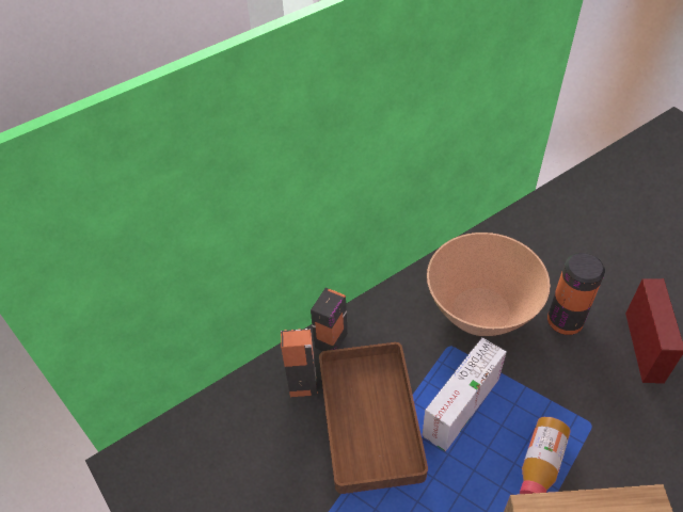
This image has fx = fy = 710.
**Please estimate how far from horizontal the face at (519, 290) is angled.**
~59 degrees

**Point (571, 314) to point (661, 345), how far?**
~4.9 in

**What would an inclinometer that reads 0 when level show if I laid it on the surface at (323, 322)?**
~90 degrees

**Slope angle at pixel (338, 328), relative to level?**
~90 degrees

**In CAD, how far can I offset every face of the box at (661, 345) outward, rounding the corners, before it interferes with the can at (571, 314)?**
~2.6 in

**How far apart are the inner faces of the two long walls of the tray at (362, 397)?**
~4.4 in

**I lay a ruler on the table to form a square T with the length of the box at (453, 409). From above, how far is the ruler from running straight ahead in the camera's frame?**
~51 degrees

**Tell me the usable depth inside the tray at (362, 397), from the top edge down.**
~0.9 in

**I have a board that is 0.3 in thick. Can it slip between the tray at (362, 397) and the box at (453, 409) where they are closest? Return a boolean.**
False

